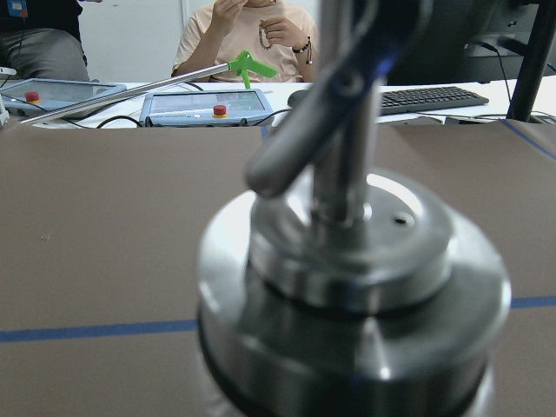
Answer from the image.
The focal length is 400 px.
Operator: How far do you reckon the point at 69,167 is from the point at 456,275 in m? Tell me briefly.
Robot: Somewhere around 0.48 metres.
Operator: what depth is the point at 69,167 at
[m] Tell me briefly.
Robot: Around 0.49 metres.
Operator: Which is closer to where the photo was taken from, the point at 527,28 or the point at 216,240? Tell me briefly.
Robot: Should be the point at 216,240.
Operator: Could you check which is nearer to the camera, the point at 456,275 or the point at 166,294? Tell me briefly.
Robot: The point at 456,275 is nearer the lens.
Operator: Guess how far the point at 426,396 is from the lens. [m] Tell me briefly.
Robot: I'd say 0.10 metres.
